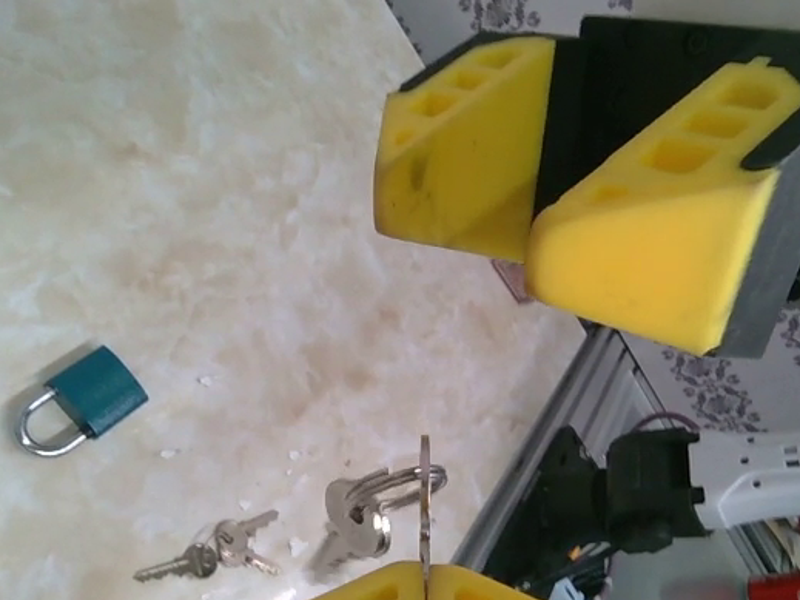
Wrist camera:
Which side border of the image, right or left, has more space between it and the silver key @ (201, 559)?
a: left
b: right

b

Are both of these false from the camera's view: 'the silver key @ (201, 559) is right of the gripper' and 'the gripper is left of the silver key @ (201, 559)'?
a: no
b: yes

b

